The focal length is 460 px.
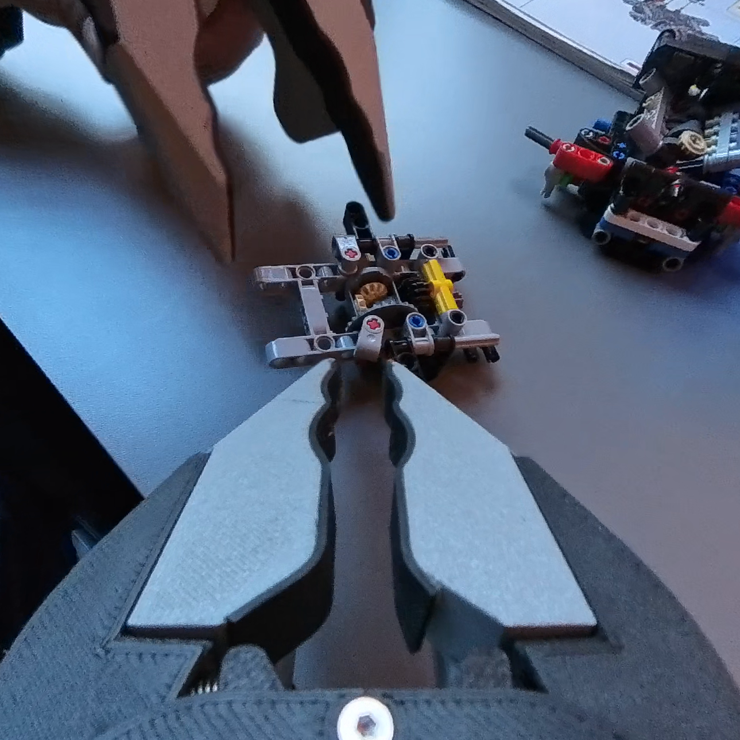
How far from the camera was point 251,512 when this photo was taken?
3.10 inches

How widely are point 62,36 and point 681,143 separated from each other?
0.331m

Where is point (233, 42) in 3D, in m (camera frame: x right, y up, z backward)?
(-0.056, 0.132, -0.204)

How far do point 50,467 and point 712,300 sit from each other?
34.9cm

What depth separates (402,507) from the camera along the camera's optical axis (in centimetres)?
8.2

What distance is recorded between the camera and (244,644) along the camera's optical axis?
0.060 m

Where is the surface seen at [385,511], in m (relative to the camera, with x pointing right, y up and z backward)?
(0.005, -0.050, -0.155)

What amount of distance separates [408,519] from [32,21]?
0.367 m

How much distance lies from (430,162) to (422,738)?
0.247 m

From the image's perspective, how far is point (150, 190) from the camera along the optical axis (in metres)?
0.225

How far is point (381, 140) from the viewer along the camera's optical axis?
0.604 ft

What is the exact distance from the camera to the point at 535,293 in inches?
8.14

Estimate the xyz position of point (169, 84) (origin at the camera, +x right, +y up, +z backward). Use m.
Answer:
(-0.059, 0.082, -0.144)

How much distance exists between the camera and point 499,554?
72 mm

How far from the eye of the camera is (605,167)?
0.210 m

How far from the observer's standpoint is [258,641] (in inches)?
2.45
